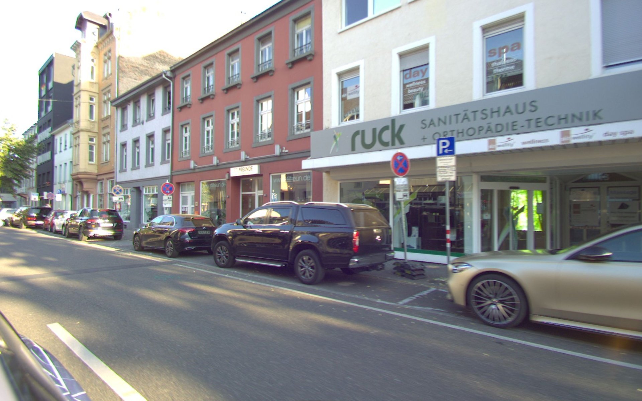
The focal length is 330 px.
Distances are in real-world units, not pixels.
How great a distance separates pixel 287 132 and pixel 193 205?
27.9ft

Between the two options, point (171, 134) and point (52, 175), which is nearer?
point (171, 134)

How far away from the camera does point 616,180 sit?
13.1 m

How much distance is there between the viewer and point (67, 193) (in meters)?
35.6

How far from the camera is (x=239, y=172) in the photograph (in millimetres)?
15435

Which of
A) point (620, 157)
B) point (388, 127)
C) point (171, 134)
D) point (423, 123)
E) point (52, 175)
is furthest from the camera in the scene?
point (52, 175)

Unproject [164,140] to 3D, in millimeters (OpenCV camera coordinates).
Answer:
(-9719, -3656, 21362)

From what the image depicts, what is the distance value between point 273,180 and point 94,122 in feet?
78.2

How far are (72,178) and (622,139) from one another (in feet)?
119

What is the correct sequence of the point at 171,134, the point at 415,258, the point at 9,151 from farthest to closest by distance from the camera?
the point at 9,151
the point at 171,134
the point at 415,258

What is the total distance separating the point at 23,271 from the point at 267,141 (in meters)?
9.06

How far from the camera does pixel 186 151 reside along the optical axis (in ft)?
63.6

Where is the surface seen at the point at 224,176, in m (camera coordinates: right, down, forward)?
(-4.54, -1.10, 16.56)

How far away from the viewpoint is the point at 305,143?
13024 millimetres

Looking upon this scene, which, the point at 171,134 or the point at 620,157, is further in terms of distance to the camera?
the point at 171,134

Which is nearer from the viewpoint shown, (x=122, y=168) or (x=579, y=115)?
(x=579, y=115)

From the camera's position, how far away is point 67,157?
1415 inches

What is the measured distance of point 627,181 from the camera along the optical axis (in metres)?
10.9

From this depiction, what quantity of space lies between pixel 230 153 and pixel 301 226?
991 centimetres

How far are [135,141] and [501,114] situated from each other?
23987mm

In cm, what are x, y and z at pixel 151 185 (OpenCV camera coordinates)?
(-1083, -88, 2200)

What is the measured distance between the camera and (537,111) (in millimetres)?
7009

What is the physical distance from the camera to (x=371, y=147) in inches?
380
